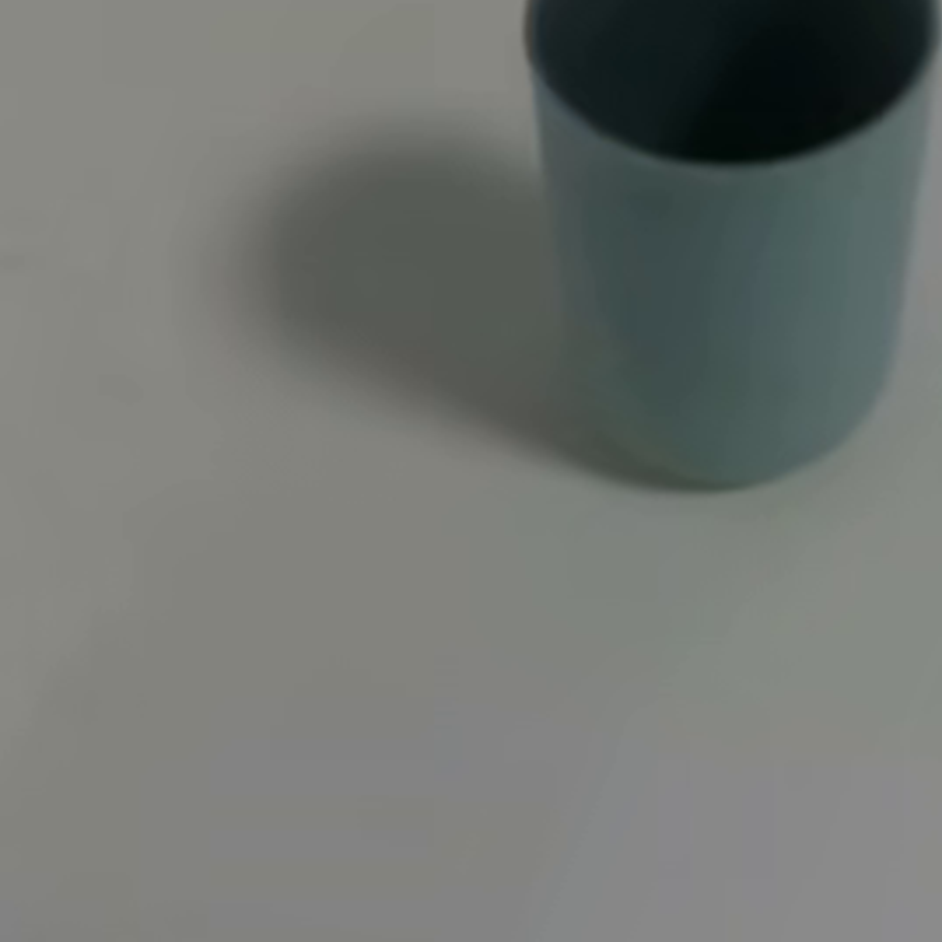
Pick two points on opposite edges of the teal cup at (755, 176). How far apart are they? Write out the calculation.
Real span ≈ 5.7 cm
Opposite edges: (554, 202), (922, 155)
Apparent span = sqrt((922 - 554)^2 + (202 - 155)^2) = 371 px
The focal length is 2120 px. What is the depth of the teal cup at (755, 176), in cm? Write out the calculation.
Distance from the camera = focal length * real span / apparent span = 2120 * 5.7 / 371 = 32.6 cm
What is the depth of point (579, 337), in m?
0.366
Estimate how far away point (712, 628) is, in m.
0.371
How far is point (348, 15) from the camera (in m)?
0.456
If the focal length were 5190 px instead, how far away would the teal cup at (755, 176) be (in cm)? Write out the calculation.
Distance from the camera = focal length * real span / apparent span = 5190 * 5.7 / 371 = 79.7 cm
